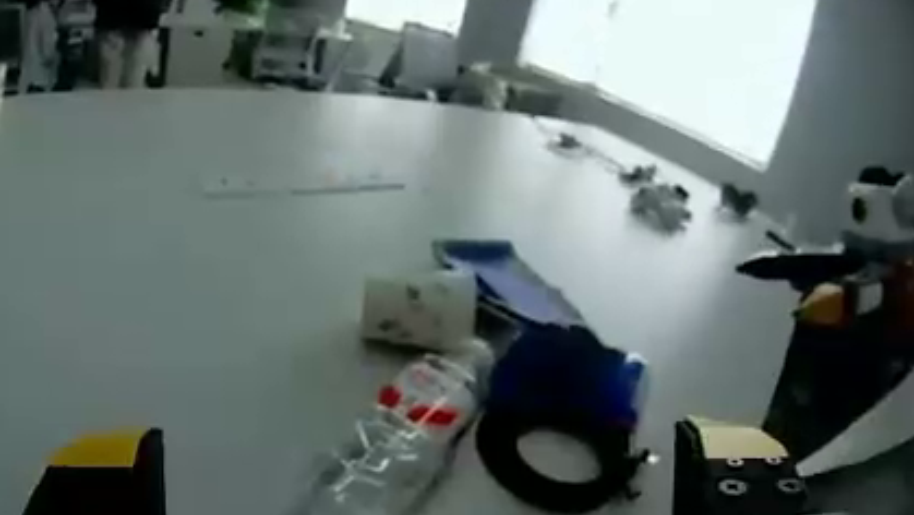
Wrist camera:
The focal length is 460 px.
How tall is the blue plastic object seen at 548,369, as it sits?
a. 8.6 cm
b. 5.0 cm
b
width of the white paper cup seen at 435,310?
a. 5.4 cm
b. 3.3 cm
a
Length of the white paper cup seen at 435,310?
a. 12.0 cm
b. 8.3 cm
b
